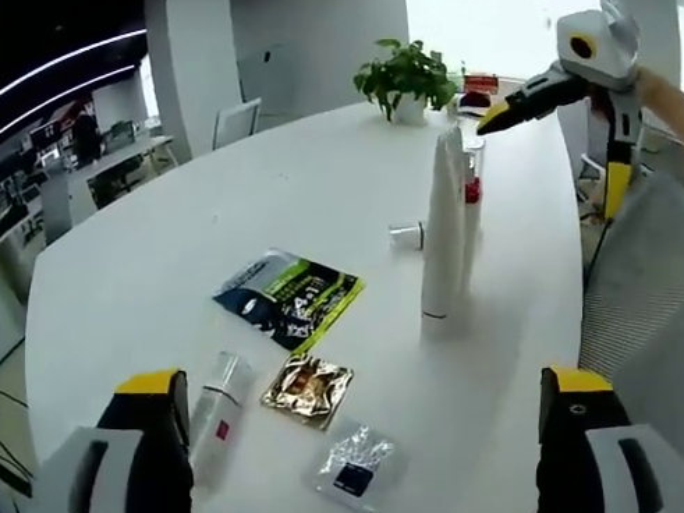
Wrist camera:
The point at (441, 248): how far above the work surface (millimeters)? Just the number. 106
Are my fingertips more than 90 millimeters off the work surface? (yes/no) Yes.
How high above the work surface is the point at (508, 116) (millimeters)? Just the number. 177
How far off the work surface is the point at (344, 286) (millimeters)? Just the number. 0
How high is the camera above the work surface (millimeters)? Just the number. 226
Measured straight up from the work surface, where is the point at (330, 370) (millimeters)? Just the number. 0
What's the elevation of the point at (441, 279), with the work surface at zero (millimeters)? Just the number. 76
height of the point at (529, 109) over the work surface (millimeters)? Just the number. 188
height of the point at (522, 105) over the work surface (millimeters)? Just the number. 190
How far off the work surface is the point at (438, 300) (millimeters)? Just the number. 53
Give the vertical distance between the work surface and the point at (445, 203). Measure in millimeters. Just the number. 143
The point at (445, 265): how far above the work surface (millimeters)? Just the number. 90
